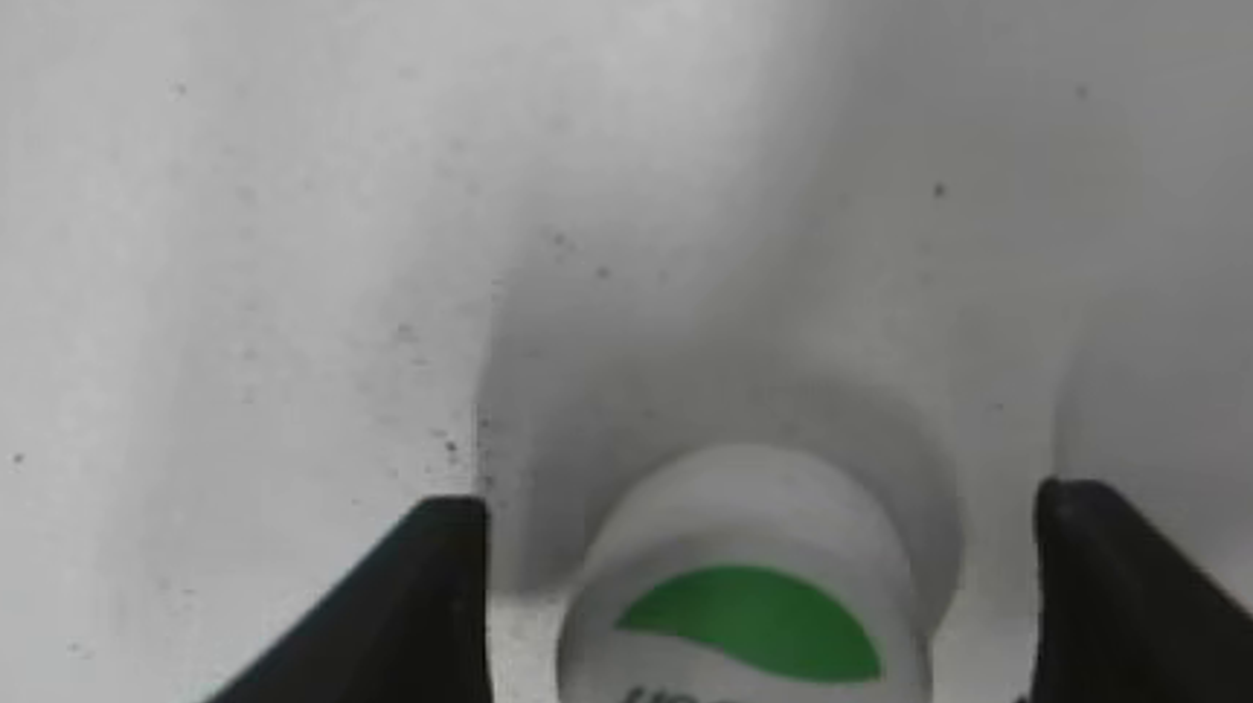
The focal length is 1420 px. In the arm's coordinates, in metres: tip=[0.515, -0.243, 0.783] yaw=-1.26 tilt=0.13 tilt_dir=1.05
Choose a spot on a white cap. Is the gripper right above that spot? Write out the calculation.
White cap: pixel (745, 678)
Spot straight below the gripper: (763, 601)
Offset right in the image ≈ -0.002 m
Offset up in the image ≈ -0.003 m
Image right, in the arm's axes = (cos(yaw), sin(yaw)) = (cos(-1.26), sin(-1.26)) = (0.306, -0.952)
Image up, in the arm's axes = (-sin(yaw), cos(yaw)) = (0.952, 0.306)
Move = offset right × image right + offset up × image up = -0.002 × (0.306, -0.952) + (-0.003) × (0.952, 0.306) = (-0.003, 0.001) m
Target = tip + move = (0.515, -0.243) + (-0.003, 0.001) = (0.512, -0.242) m
Length of the move = √((-0.003)² + 0.001²) = 0.003 m
Lined up (within 0.02 m)? 0.003 < 0.02, so yes
